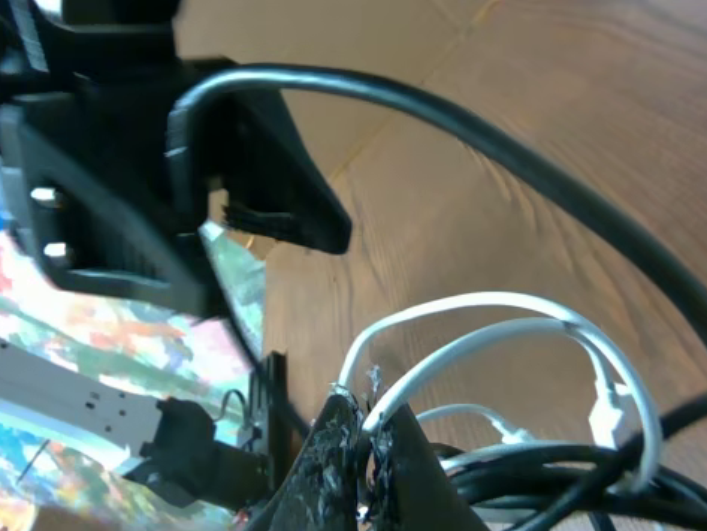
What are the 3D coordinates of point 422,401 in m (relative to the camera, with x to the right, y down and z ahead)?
(0.065, 0.128, 0.456)

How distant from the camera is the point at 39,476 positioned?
1367mm

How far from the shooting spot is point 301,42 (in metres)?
0.831

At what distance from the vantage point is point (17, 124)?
137mm

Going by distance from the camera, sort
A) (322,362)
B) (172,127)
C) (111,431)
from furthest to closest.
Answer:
(322,362) → (111,431) → (172,127)

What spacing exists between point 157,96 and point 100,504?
1.644 m

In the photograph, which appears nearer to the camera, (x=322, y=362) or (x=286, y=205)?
(x=286, y=205)

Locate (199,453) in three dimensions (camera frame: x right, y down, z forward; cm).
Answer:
(-15.7, 19.2, 49.5)

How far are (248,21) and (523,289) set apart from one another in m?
0.654

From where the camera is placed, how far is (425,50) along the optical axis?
0.857 metres

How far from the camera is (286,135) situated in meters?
0.185

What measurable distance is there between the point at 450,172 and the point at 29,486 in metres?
1.500

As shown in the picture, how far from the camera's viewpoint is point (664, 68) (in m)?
0.440

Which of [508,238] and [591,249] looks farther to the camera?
[508,238]

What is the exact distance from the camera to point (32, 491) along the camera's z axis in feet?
4.586

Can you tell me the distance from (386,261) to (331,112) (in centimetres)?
39.2

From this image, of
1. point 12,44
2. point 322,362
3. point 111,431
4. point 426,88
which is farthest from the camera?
point 426,88

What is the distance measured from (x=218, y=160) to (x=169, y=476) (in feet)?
1.237

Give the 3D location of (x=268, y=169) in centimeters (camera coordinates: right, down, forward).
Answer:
(-3.4, -3.8, 19.4)

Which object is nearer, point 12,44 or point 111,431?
point 12,44

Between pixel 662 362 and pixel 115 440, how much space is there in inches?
17.35

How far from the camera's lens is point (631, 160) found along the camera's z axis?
0.413 m

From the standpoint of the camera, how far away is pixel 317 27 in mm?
820
